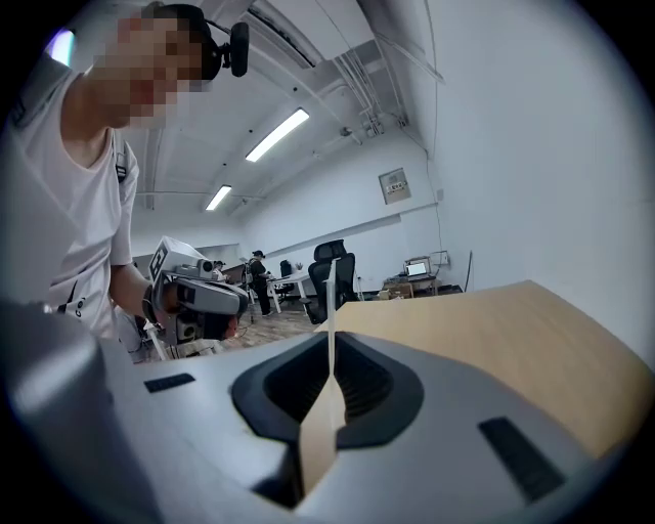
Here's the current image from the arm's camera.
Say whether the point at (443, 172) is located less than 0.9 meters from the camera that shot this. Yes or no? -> no
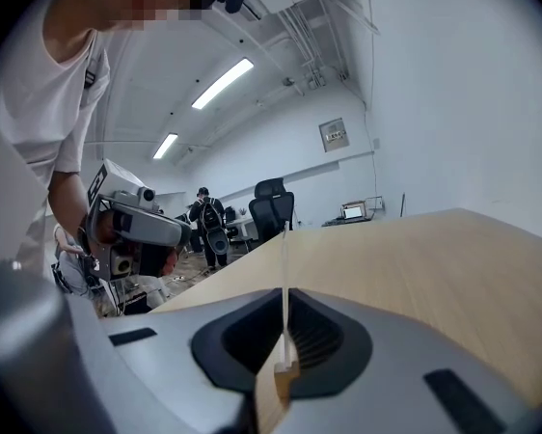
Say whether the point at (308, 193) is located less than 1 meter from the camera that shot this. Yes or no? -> no
